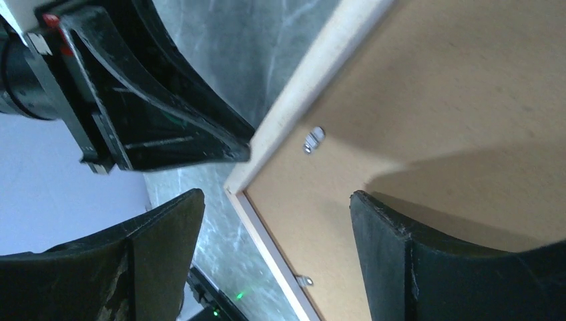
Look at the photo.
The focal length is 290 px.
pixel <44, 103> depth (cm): 16.7
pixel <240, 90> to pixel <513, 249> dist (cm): 19.2
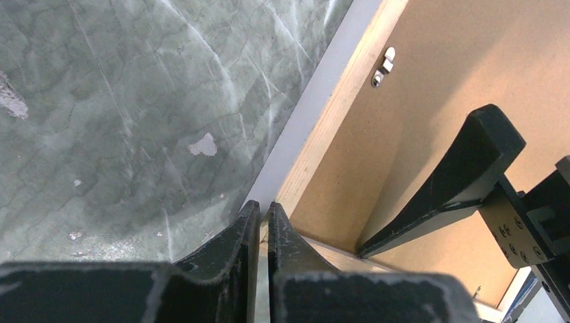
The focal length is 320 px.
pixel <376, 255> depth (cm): 22.8
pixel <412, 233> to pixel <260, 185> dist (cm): 9.4
